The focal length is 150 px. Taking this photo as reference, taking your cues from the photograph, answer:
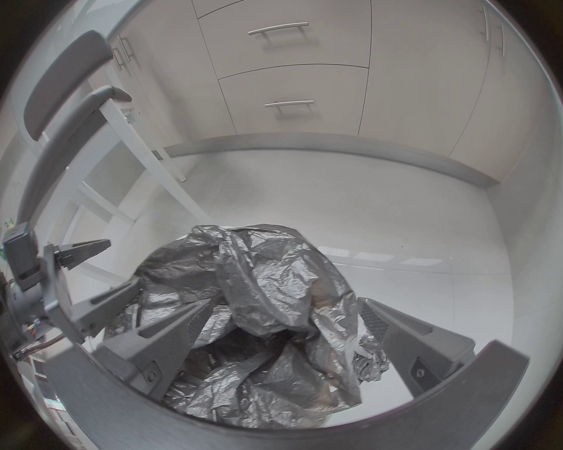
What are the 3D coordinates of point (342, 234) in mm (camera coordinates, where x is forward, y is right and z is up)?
(397, 166, -27)

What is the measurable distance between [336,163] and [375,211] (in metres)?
0.239

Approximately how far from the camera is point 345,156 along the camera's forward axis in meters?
0.557

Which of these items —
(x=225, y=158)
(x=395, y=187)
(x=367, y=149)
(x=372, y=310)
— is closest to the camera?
(x=372, y=310)

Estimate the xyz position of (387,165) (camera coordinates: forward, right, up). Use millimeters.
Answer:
(507, 423, 236)

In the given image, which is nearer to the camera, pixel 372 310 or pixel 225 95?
pixel 372 310

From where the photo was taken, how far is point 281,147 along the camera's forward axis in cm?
62.9

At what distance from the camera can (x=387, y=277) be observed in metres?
0.322

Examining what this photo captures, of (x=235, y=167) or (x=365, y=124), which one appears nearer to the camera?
(x=365, y=124)

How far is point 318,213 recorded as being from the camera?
17.32 inches

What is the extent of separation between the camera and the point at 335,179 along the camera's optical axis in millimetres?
499

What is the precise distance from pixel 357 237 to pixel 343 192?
6.44 inches

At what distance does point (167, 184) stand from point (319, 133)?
513mm

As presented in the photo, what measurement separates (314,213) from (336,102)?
0.346 meters

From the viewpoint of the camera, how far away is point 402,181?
46.0 cm

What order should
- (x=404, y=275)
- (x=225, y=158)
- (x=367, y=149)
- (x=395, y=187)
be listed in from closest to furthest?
1. (x=404, y=275)
2. (x=395, y=187)
3. (x=367, y=149)
4. (x=225, y=158)

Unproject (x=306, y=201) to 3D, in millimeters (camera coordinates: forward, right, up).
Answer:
(469, 79, 74)

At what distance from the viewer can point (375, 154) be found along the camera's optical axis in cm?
52.8

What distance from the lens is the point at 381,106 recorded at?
32.5 cm

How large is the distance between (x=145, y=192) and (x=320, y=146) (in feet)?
3.085

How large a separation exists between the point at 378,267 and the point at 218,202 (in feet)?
1.776

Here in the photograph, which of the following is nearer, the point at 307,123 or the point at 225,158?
the point at 307,123

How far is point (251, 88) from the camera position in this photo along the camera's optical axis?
0.371 meters
